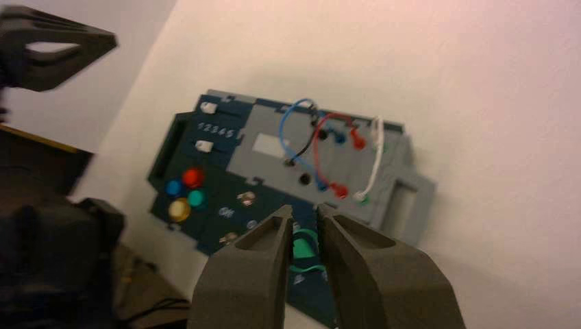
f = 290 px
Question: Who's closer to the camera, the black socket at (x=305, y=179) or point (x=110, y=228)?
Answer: black socket at (x=305, y=179)

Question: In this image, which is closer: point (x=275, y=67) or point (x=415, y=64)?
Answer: point (x=415, y=64)

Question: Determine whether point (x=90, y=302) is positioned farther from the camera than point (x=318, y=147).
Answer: Yes.

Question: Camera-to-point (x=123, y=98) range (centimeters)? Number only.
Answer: 71.0

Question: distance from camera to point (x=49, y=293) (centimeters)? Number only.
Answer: 39.5

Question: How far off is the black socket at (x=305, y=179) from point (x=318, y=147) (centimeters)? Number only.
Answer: 4.1

